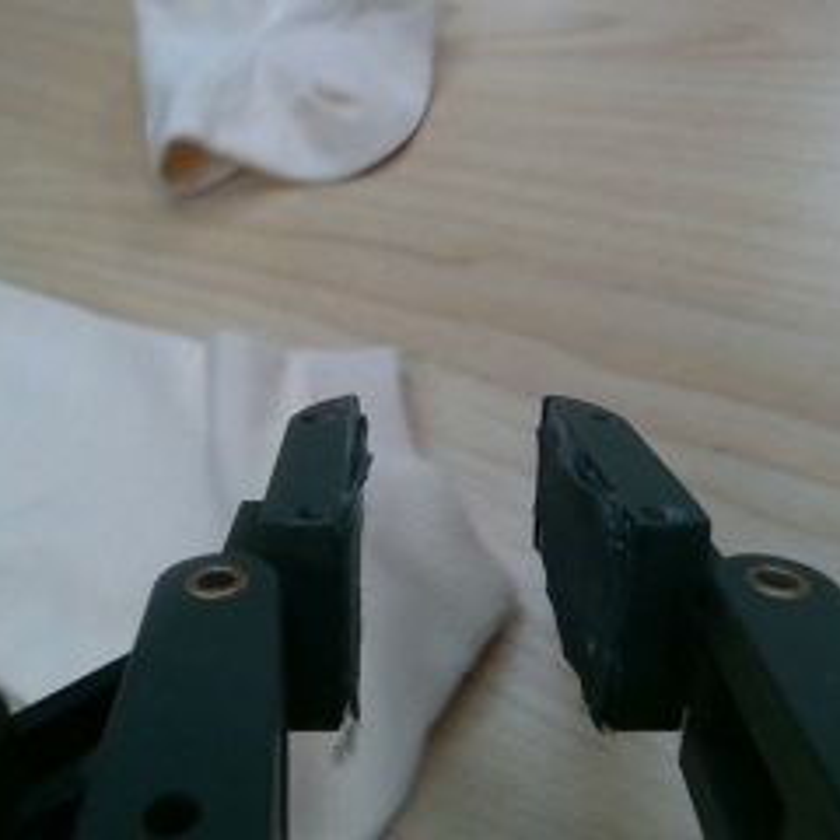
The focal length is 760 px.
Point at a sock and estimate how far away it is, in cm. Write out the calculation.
Position in the image: (285, 82)
Endpoints: (145, 98), (428, 98)
Span in the image = 428 − 145 = 283 px
Physical span ≈ 7.7 cm
Distance from the camera = focal length × physical span / span in the image = 760 × 7.7 / 283 = 20.7 cm
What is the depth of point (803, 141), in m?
0.170
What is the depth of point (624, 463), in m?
0.079
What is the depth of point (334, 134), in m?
0.197
